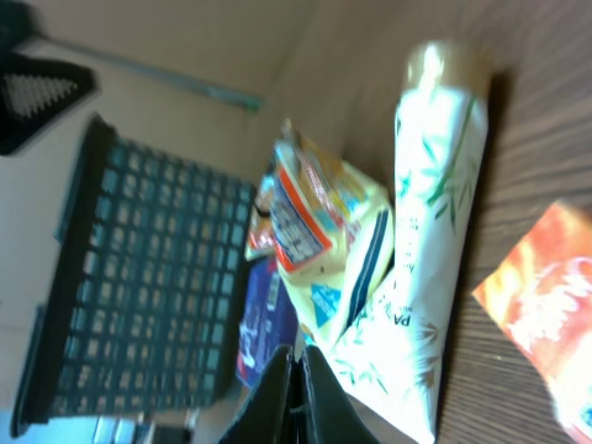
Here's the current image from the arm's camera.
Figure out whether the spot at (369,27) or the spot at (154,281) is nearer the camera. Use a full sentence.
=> Comparing the spot at (154,281) and the spot at (369,27), the smaller distance from the camera belongs to the spot at (369,27).
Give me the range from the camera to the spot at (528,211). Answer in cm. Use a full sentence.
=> Seen from the camera, the spot at (528,211) lies at a depth of 18.7 centimeters.
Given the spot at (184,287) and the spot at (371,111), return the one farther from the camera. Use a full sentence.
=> From the camera's viewpoint, the farther of the spot at (184,287) and the spot at (371,111) is the spot at (184,287).
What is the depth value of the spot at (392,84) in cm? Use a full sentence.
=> Relative to the camera, the spot at (392,84) sits at a depth of 33.7 centimeters.
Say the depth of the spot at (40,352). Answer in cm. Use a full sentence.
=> The spot at (40,352) appears at a camera distance of 48.4 centimeters.
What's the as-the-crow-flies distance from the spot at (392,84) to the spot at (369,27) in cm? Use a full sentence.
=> The actual distance between the spot at (392,84) and the spot at (369,27) is close to 11.2 centimeters.
